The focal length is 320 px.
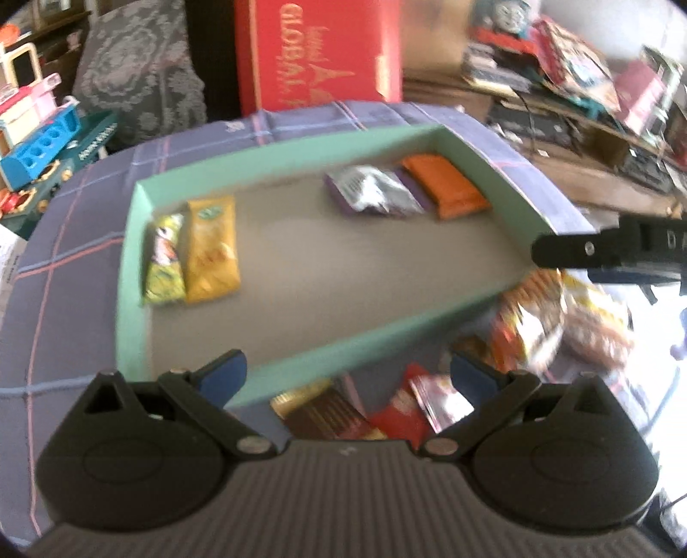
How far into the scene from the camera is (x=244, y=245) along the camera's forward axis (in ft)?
0.978

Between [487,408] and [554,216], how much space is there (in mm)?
412

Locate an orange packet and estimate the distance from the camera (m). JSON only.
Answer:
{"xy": [449, 185], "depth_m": 0.342}

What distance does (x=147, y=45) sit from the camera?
2.064 feet

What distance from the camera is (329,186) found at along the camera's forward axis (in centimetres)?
33.8

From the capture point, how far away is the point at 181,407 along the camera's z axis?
2.76 inches

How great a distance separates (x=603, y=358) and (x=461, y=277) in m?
0.166

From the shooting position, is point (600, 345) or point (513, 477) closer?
point (513, 477)

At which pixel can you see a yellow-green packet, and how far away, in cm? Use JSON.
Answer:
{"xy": [165, 260], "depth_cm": 25.4}

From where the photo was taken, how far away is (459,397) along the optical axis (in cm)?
20.0

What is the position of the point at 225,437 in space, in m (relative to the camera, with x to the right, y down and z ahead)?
(-0.027, 0.036, 0.061)

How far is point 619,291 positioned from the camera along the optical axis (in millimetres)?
295

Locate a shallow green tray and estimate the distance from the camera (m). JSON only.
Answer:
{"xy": [129, 275], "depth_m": 0.221}

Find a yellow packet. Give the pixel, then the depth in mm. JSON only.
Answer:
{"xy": [213, 249], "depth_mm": 277}

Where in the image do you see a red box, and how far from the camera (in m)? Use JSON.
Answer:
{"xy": [318, 56], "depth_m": 0.535}

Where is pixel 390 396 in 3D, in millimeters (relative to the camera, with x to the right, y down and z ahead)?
(32, 89, 222)

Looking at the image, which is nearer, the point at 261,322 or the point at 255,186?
the point at 261,322

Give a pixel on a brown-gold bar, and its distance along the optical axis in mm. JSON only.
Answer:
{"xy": [322, 414], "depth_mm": 202}

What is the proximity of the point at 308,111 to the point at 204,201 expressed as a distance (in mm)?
281

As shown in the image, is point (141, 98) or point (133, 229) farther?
point (141, 98)

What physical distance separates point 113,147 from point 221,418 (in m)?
1.206

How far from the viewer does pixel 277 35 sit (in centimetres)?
49.2

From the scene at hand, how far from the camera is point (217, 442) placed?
0.198 ft
